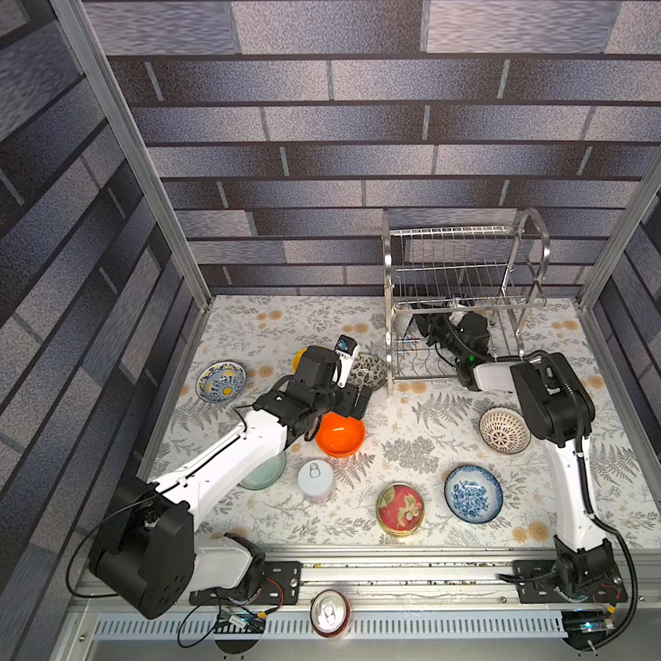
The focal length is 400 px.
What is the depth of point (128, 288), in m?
0.896
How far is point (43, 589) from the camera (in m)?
0.672
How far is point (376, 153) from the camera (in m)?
0.937
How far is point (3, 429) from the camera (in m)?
0.592
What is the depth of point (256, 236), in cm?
110.1
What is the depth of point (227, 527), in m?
0.825
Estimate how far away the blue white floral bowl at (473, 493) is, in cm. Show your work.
Physical size ≈ 11.6 cm
Edges: (461, 519), (485, 467)
Size in pixels = √((485 − 461)² + (519 − 467)²) = 57 px
Depth = focal length × physical size ÷ size in pixels = 400 × 11.6 ÷ 57 = 81.4 cm
